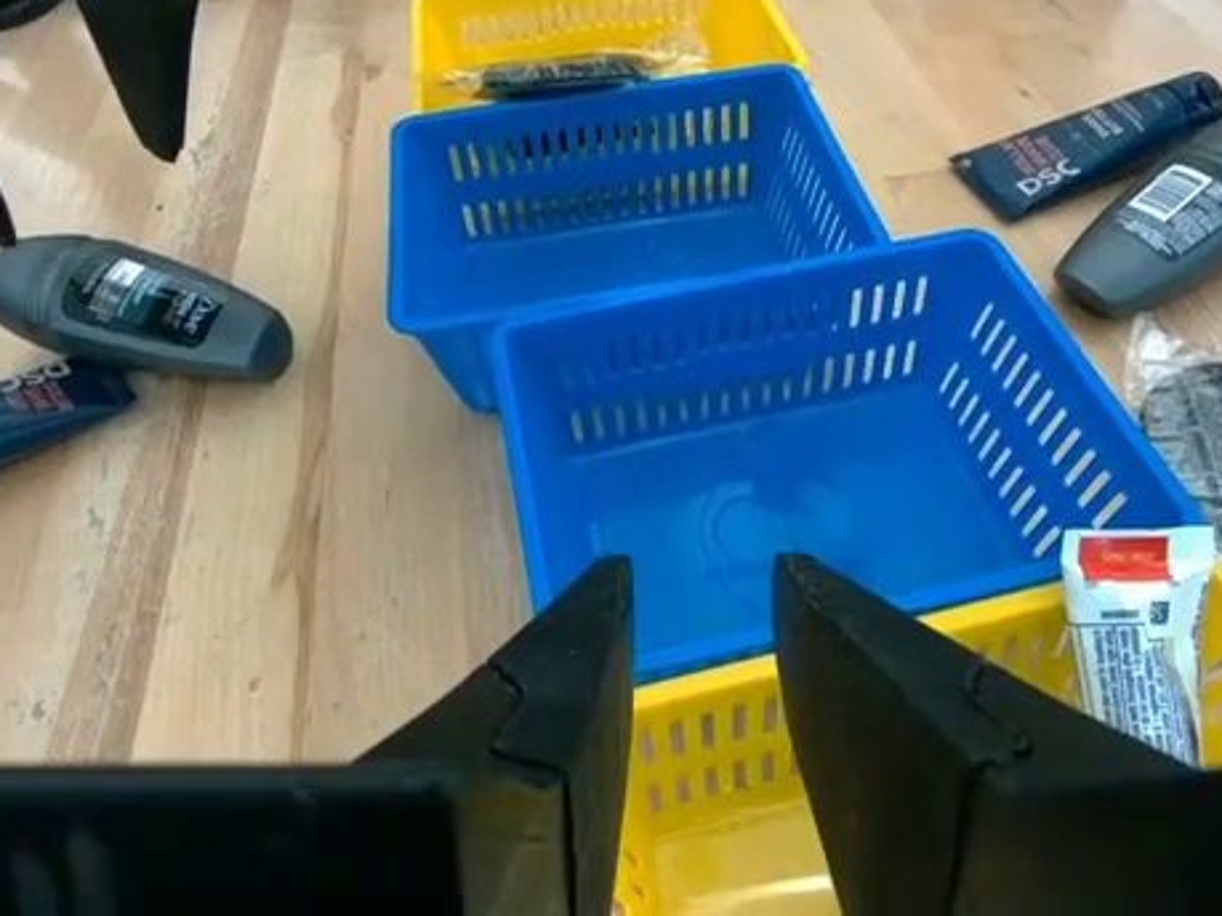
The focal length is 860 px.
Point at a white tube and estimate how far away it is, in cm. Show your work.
Pixel: (1140, 635)
Edges: (1074, 644), (1199, 644)
Size in pixels = 1199 − 1074 = 125 px
Physical size ≈ 2.7 cm
Distance from the camera = focal length × physical size ÷ size in pixels = 860 × 2.7 ÷ 125 = 18.6 cm
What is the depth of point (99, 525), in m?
0.283
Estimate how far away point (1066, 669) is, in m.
0.187
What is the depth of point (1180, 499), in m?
0.193
